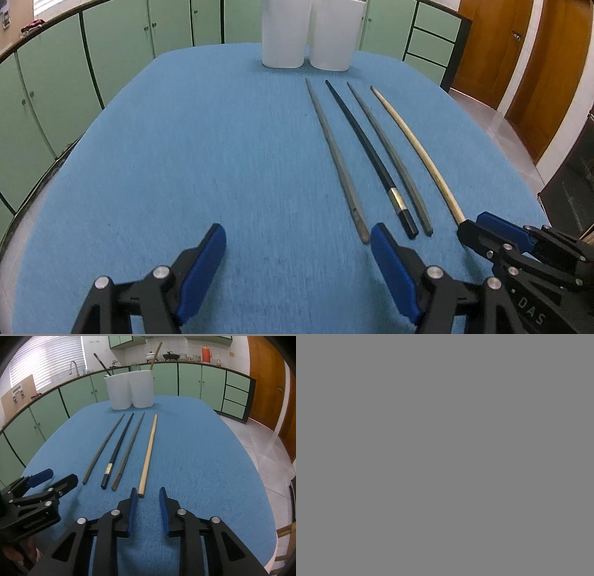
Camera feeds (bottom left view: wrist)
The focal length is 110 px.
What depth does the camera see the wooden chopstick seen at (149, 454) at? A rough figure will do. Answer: About 17cm.
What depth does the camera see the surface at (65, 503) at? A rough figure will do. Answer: About 12cm.
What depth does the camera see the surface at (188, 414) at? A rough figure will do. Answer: About 27cm.
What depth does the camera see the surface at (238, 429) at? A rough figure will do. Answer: About 111cm.
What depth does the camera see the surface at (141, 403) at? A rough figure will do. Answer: About 32cm.
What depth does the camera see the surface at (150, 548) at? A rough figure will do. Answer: About 8cm.
